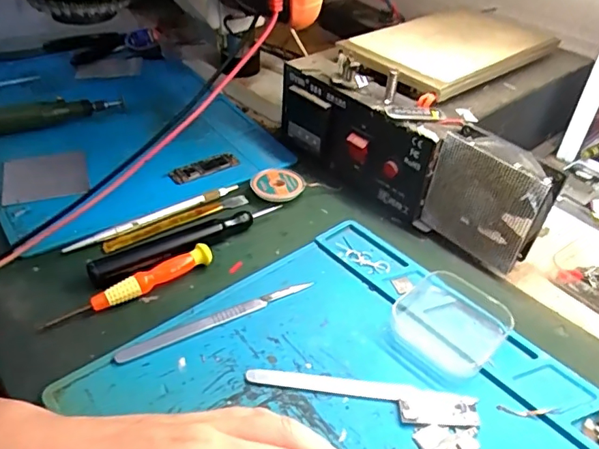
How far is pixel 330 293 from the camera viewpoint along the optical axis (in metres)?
0.35

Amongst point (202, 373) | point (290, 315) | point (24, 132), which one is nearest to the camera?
point (202, 373)

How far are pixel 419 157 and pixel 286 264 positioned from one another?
12.5 cm

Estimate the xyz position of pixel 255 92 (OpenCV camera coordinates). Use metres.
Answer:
(-0.046, -0.139, 0.539)

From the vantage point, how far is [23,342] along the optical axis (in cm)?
31.4

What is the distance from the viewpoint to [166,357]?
30.6 cm

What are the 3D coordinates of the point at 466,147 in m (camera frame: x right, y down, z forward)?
(0.115, -0.053, 0.352)

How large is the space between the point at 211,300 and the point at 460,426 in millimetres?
169

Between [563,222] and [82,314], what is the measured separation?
371 millimetres

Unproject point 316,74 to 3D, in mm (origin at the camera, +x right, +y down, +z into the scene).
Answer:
(14, -121, 415)

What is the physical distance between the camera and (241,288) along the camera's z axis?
351 mm

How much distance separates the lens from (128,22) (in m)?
0.60

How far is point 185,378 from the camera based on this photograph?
0.30 meters

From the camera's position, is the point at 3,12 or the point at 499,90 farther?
the point at 3,12

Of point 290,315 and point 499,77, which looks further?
point 499,77

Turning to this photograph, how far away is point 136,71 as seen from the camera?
58.6 centimetres

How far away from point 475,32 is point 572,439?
364mm

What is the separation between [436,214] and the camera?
1.295 feet

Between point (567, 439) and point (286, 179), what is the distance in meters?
0.27

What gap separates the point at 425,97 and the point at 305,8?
10.8 centimetres

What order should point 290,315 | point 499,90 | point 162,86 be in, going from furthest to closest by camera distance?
point 162,86, point 499,90, point 290,315

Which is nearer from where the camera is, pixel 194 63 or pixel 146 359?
pixel 146 359

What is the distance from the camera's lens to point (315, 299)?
349 millimetres
